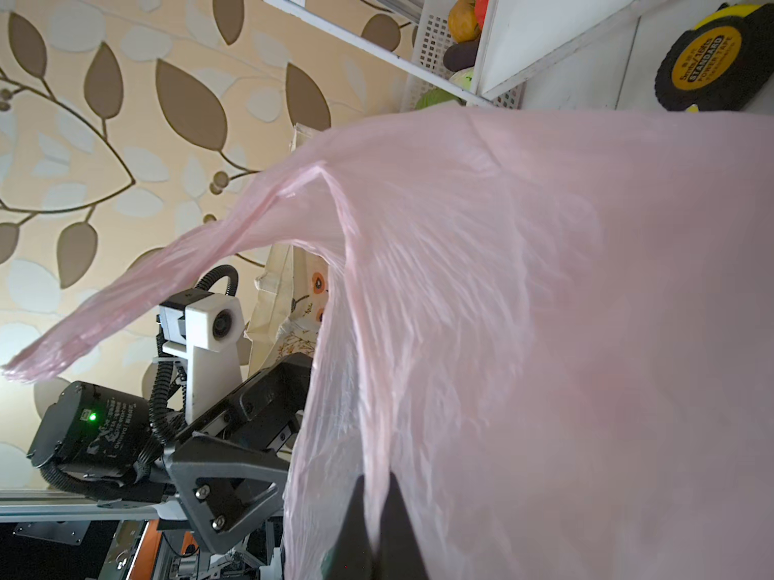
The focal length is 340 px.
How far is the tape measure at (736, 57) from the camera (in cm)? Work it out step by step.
Actual size ≈ 6.5 cm
Edges: (697, 24), (766, 81)
Apparent size = √((766 − 697)² + (81 − 24)²) = 89 px
Distance from the camera = focal length × actual size ÷ apparent size = 340 × 6.5 ÷ 89 = 24.8 cm
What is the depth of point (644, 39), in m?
0.34
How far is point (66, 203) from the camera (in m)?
0.57
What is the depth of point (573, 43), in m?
0.22
